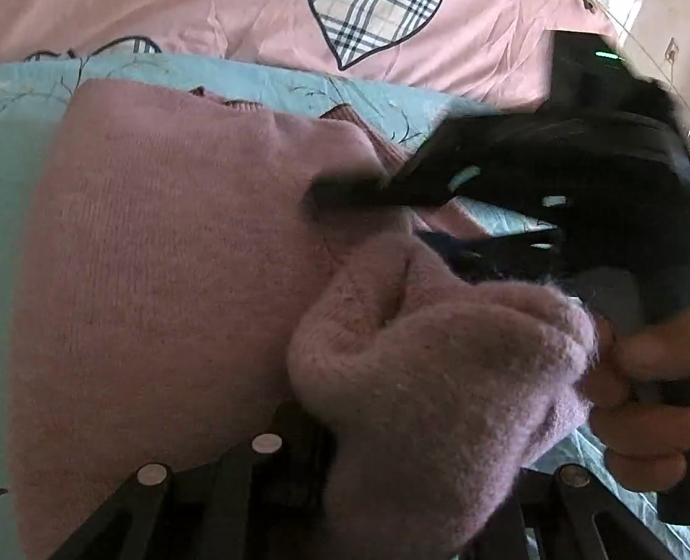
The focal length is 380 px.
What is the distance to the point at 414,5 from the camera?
388 mm

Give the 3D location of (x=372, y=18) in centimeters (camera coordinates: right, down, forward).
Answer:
(2.9, -31.5, 38.2)

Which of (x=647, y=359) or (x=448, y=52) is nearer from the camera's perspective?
(x=647, y=359)

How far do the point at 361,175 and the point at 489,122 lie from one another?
5.5cm

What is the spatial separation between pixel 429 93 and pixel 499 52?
16.2 centimetres

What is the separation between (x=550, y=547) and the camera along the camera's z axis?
54 millimetres

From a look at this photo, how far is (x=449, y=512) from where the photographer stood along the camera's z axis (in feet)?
0.198

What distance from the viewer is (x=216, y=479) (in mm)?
70

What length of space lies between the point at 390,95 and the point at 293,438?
41.1cm

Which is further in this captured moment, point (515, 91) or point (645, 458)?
point (515, 91)

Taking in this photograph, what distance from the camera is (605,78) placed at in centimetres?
11.2

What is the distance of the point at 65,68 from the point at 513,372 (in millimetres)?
418

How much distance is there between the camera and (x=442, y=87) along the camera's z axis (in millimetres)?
480

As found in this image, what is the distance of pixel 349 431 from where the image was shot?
7.8 centimetres

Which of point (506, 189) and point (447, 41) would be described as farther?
point (447, 41)

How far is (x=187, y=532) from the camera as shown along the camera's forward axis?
0.213 ft

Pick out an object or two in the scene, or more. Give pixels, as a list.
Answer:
- pink sweater [153,260]

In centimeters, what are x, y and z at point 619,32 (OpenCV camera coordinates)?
(80.6, -73.8, 73.2)
